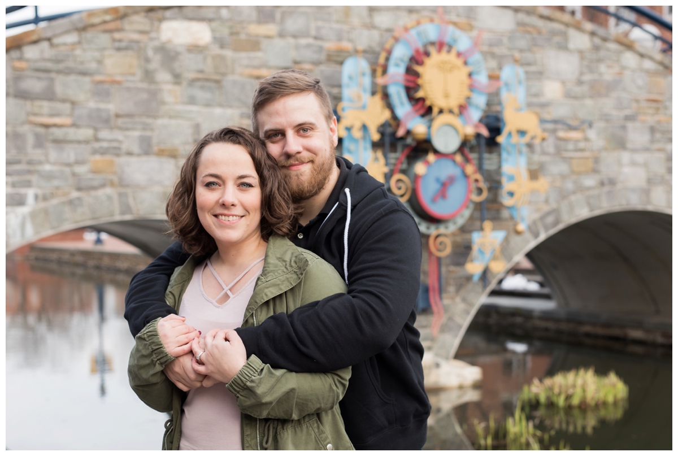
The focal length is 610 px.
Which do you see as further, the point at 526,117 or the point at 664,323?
the point at 664,323

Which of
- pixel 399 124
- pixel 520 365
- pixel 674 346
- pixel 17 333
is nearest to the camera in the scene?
pixel 674 346

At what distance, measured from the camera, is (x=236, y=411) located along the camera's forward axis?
4.36 ft

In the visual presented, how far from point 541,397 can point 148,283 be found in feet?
17.1

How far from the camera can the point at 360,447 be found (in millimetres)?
1472

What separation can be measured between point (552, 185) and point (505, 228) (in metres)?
0.65

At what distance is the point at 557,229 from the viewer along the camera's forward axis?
234 inches

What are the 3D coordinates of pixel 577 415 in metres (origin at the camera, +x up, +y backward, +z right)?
(-1.75, -5.64, 2.22)

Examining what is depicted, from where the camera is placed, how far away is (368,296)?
1265mm

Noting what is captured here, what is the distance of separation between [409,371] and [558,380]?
16.3 feet

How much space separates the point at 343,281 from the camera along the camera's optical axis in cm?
139

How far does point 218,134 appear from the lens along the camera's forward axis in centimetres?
139

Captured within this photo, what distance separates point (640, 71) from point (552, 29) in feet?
3.56

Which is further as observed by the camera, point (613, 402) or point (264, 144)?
point (613, 402)

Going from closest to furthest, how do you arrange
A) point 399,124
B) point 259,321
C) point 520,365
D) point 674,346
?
point 259,321 → point 674,346 → point 399,124 → point 520,365

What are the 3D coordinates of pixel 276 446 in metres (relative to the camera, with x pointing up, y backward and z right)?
(-0.47, -1.31, -0.14)

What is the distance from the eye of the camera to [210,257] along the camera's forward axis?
1.51 metres

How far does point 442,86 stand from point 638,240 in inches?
167

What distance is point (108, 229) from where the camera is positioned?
729cm

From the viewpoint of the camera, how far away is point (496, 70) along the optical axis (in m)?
5.55

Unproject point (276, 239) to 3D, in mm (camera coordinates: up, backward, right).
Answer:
(-28, -1416, -147)

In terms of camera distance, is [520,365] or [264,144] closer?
[264,144]

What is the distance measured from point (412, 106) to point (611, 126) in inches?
86.3
